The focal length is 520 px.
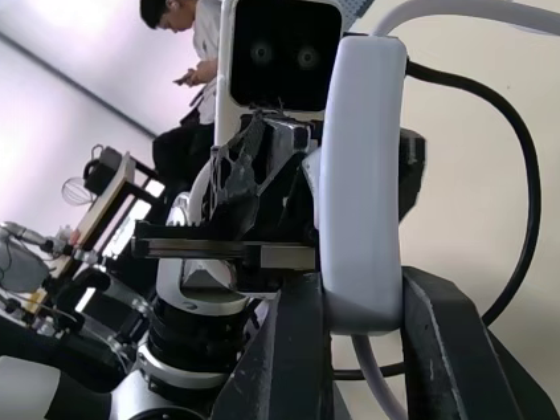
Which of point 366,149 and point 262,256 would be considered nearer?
point 366,149

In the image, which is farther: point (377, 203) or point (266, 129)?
point (266, 129)

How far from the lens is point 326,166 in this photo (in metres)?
0.09

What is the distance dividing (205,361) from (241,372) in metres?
0.27

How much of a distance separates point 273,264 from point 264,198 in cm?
2.4

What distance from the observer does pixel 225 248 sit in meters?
0.16

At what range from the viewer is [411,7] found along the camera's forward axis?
0.582 feet

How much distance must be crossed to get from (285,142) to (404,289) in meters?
0.05

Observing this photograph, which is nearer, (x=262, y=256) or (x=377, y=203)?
(x=377, y=203)

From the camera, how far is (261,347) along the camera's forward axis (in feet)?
0.24

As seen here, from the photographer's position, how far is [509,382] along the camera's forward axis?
0.208 feet

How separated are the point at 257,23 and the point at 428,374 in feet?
0.52

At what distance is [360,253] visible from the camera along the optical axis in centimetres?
8.7

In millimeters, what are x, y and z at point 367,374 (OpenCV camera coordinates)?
(18, 34, 104)

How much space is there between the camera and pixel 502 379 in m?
0.06

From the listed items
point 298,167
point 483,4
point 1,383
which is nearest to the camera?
point 298,167

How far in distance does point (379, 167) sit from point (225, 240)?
81 mm

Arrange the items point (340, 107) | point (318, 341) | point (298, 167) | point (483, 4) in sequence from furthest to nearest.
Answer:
point (483, 4) > point (298, 167) > point (340, 107) > point (318, 341)

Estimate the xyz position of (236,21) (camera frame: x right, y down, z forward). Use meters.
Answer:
(-0.016, -0.069, 0.196)

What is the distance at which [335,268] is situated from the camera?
0.09 meters

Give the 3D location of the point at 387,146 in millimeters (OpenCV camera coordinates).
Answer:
(19, -11, 93)

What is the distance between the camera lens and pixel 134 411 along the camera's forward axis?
0.33 m

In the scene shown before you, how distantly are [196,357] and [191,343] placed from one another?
1.0 centimetres
